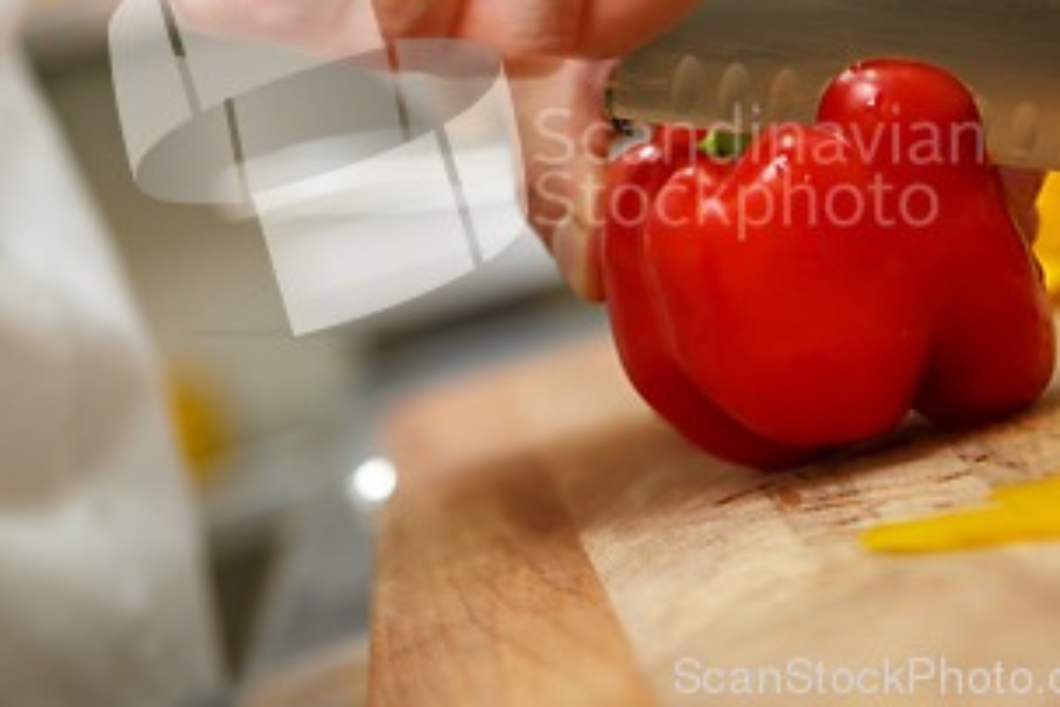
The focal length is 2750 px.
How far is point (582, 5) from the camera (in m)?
0.516
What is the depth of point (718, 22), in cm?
55.3
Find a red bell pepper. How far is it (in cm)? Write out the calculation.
Position in the image: (827, 274)
Edge pixels: (610, 299), (1030, 250)
Size in the image = sqrt((1030 - 610)^2 + (299 - 250)^2) = 423 px
Real size: about 8.9 cm
Distance from the camera = focal length * real size / size in the image = 2750 * 8.9 / 423 = 57.9 cm
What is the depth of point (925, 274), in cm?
58.1
